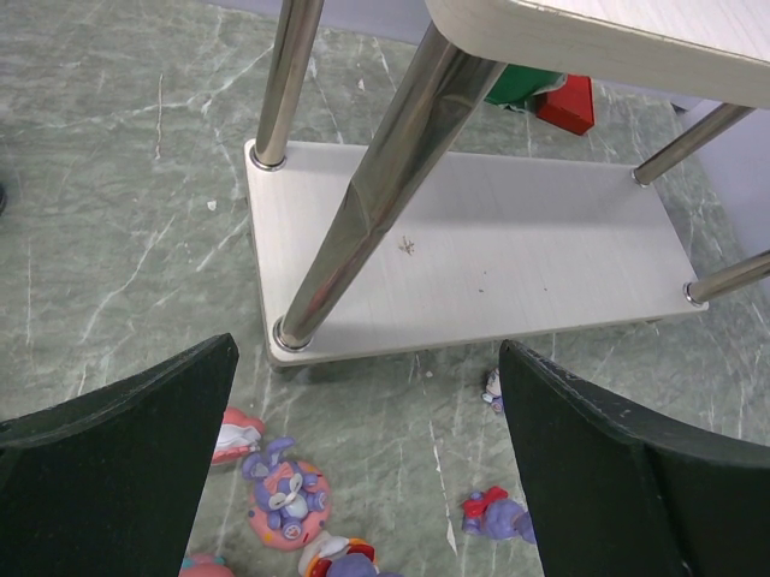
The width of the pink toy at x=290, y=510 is 58 mm.
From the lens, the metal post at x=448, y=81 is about 134 mm away.
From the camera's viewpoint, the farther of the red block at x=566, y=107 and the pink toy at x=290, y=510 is the red block.
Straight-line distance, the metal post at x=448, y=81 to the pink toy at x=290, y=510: 308 mm.
